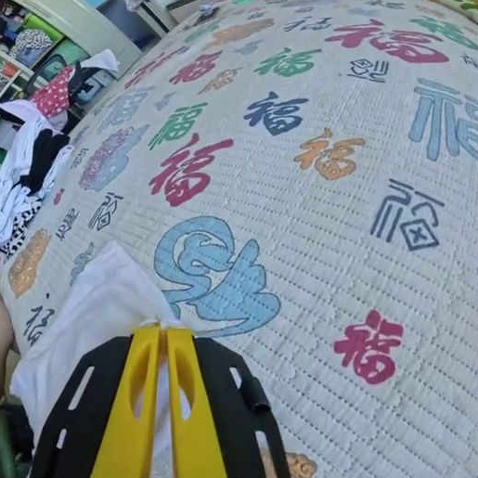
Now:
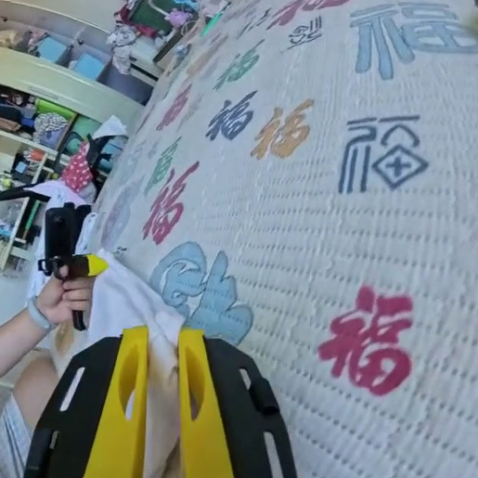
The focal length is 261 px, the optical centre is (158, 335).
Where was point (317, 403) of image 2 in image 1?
[328, 382]
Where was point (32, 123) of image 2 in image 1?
[14, 37]
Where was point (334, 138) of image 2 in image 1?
[376, 187]
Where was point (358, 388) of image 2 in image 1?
[358, 377]
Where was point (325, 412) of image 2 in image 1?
[333, 389]
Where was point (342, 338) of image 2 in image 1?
[352, 341]
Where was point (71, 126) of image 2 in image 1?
[54, 47]
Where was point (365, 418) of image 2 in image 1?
[360, 397]
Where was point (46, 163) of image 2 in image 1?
[17, 81]
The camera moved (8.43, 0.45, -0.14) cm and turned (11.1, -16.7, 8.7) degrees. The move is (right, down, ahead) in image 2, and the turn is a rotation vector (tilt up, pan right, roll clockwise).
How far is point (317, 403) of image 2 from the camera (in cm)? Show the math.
Match in image 1: (328, 382)
Lens distortion: too large to triangulate
Depth by eye ≈ 11.0 cm
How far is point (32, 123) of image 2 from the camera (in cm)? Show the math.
Match in image 1: (14, 37)
Lens distortion: too large to triangulate
Depth by eye ≈ 171.2 cm
